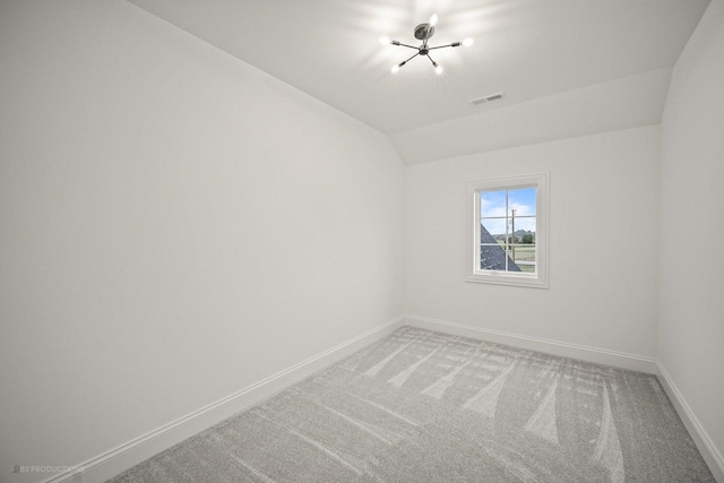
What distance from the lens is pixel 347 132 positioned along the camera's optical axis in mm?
3271

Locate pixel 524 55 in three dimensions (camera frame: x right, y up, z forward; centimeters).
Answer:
(122, 139, 219)

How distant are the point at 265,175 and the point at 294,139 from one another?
1.61 feet

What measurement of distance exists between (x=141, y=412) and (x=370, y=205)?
9.14 feet

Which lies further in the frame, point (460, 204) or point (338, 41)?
point (460, 204)

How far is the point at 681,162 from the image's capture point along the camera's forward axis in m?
2.16

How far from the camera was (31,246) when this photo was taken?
1381mm

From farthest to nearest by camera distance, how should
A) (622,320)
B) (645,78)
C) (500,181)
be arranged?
(500,181) → (622,320) → (645,78)

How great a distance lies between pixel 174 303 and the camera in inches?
73.7

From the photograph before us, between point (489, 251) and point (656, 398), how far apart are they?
2.03m

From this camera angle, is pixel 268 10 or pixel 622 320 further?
pixel 622 320

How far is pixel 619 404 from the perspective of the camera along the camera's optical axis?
7.38ft

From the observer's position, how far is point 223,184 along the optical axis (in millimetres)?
2129

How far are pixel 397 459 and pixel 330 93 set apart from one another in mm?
2937

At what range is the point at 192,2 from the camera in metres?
1.70

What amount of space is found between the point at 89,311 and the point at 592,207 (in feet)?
13.7

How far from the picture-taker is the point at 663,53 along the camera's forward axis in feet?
7.00

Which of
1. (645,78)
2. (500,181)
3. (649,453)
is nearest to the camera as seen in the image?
(649,453)

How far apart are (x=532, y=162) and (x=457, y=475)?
10.3ft

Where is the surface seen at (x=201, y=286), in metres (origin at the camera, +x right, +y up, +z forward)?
(-1.10, -0.31, 2.01)

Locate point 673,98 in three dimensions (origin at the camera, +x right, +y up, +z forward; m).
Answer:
(2.49, 1.14, 2.32)

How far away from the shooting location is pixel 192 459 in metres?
1.71
